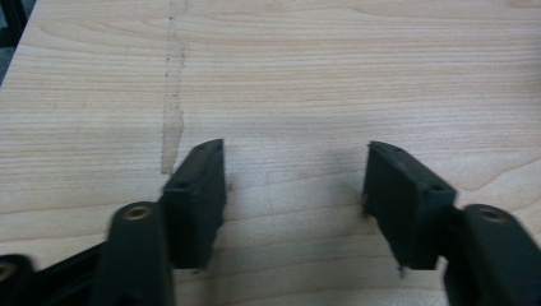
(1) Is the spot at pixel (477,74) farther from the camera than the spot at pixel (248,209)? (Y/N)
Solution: Y
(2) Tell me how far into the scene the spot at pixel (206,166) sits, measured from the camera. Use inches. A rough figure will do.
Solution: 3 in
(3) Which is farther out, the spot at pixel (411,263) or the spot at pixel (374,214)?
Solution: The spot at pixel (374,214)
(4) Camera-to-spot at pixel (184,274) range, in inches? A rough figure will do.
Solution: 4 in
